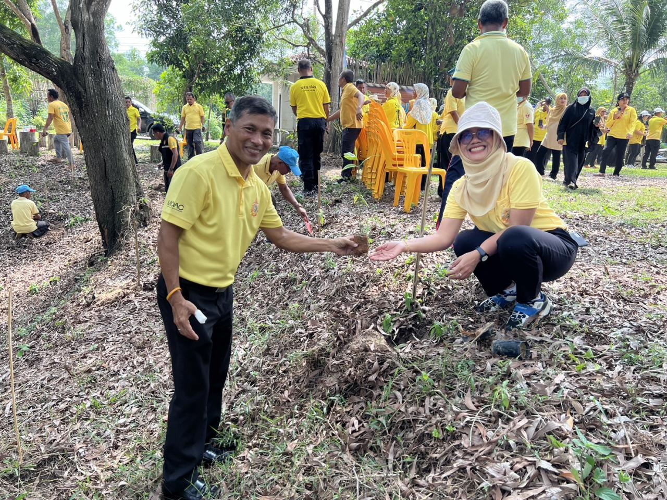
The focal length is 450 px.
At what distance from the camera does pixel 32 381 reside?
168 inches

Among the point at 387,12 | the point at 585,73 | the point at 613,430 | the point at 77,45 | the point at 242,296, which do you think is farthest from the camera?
the point at 585,73

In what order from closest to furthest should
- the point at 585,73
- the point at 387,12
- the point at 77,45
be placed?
the point at 77,45 < the point at 387,12 < the point at 585,73

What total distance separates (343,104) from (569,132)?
15.1 ft

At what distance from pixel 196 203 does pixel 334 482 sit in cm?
158

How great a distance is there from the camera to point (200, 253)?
2201 millimetres

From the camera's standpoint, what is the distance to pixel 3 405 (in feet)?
13.2

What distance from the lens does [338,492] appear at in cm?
228

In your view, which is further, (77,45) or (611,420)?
(77,45)

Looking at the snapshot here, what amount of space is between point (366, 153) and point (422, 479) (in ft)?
20.6

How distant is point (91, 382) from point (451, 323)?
3.19 m

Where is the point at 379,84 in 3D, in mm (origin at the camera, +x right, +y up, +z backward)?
(1397, 5014, -13656)

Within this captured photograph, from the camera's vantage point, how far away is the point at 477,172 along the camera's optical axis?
2.90 meters

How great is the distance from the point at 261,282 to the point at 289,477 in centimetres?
290

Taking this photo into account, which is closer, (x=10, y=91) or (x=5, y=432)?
(x=5, y=432)

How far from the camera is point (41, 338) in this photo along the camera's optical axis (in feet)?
16.9

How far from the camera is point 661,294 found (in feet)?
11.2

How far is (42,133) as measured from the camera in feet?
39.9

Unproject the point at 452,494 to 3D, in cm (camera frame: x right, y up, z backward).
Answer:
(55, -112, -207)

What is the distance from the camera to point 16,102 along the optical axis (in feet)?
87.3

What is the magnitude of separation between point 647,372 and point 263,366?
8.35ft

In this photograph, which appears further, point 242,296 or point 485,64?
point 242,296

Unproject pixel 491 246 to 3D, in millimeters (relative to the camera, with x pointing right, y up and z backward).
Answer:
(987, 21, -2812)
